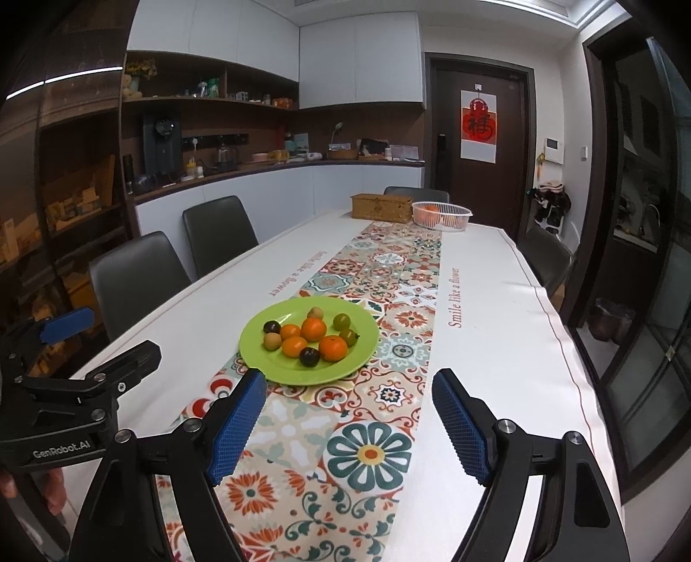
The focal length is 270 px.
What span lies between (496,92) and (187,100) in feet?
7.851

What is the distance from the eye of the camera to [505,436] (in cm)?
6.6

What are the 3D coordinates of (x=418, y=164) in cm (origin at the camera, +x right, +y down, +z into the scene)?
(51.5, -99.1, 177.2)

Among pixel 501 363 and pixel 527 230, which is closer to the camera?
pixel 501 363

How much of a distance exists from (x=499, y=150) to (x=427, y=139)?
2.239 feet

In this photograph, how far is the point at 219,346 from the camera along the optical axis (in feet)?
1.333

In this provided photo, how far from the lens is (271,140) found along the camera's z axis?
6.633 ft

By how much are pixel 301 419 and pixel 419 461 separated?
5.73 inches

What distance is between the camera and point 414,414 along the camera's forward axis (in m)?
0.294

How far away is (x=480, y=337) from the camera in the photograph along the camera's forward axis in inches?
16.44

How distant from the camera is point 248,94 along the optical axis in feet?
4.937

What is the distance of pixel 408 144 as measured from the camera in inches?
75.92

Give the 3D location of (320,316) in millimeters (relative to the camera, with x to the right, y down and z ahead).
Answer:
(-49, 32, 448)

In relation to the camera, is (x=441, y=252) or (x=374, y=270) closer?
(x=374, y=270)

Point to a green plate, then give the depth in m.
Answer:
(259, 359), 0.363 m

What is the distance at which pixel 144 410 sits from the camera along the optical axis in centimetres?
27.0

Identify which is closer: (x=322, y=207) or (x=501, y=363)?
(x=501, y=363)

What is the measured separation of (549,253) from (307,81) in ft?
7.062
